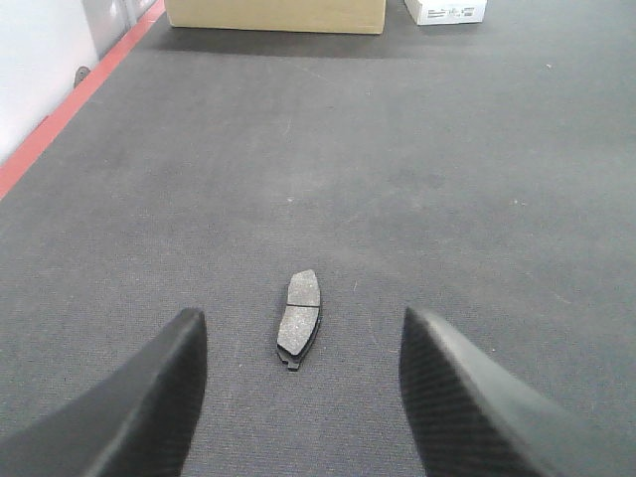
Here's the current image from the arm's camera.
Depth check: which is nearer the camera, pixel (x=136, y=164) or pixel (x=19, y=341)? Pixel (x=19, y=341).
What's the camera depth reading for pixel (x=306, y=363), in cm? Looks like 44.3 centimetres.
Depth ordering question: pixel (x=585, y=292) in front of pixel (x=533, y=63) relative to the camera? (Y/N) Y
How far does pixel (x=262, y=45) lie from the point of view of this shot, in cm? 100.1 centimetres or so.
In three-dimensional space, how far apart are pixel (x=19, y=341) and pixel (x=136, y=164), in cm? Looks like 29.3 centimetres.
